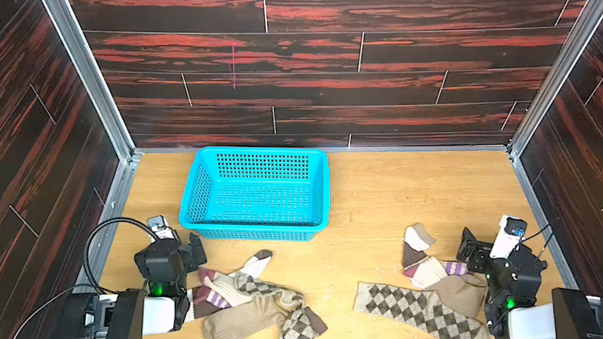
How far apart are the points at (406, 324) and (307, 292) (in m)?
0.230
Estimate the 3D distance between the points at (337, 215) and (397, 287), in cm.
24.7
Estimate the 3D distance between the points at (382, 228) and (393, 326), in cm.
25.8
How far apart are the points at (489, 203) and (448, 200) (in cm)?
10.8
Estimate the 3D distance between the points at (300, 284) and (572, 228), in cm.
69.1
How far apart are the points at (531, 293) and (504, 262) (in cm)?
6.7
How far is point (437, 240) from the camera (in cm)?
102.7
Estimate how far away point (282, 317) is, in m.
0.877
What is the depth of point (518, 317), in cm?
67.3
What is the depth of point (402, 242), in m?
1.022
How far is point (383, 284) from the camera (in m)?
0.936
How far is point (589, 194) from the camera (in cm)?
94.1
